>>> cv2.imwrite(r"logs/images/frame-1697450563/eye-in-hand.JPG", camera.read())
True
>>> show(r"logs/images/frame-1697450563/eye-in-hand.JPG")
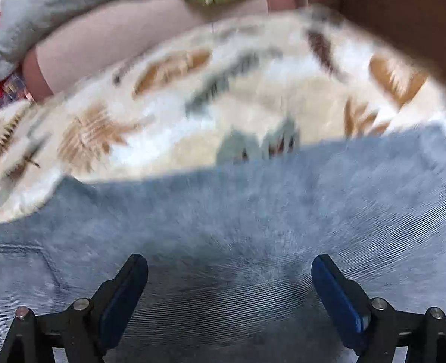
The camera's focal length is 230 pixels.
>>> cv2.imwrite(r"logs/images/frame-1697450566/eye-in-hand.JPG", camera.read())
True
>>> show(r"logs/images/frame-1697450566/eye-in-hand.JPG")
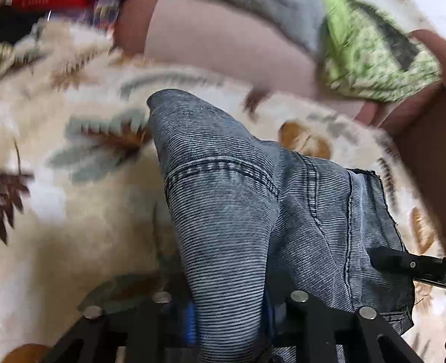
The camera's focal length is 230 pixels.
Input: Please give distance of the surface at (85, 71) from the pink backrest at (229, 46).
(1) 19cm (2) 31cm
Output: 2
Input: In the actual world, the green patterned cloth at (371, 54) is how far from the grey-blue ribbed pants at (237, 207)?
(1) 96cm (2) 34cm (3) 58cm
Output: 3
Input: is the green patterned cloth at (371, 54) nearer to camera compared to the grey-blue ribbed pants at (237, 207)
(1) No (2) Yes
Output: 1
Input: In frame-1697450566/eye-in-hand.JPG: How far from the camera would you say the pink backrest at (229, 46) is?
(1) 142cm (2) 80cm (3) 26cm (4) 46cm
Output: 4
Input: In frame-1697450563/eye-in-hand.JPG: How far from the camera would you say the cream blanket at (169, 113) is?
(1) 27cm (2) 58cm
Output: 1
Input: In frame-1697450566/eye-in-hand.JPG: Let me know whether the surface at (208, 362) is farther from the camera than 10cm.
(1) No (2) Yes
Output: 1
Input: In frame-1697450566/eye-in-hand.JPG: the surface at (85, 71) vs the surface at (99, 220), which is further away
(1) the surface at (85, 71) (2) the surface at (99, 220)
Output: 1
